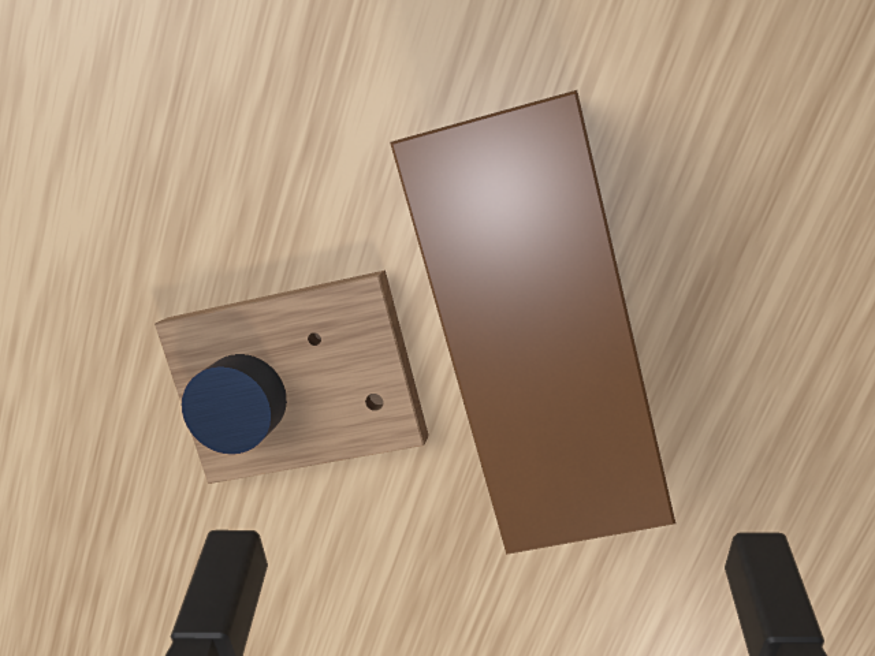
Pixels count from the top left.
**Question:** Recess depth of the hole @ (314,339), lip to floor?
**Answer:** 0.3 inches

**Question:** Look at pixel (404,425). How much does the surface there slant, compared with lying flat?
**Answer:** 0°

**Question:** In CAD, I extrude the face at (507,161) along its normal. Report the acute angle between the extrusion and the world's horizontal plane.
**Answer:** 90°

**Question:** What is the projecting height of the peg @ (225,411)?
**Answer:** 0.6 inches

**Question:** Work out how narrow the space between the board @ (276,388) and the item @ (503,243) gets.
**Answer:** 1.1 inches

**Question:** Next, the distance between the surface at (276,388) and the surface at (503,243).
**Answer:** 4.2 inches

